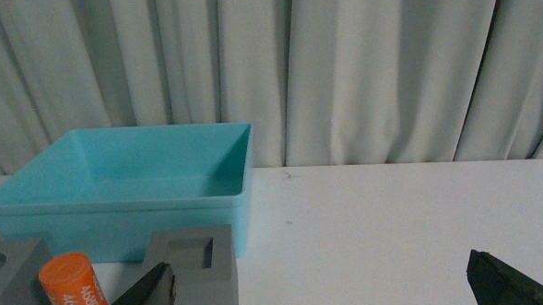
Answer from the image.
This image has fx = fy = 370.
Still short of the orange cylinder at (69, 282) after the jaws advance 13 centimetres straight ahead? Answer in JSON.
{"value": true}
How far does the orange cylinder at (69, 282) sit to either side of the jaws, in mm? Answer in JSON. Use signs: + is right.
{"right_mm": -209}
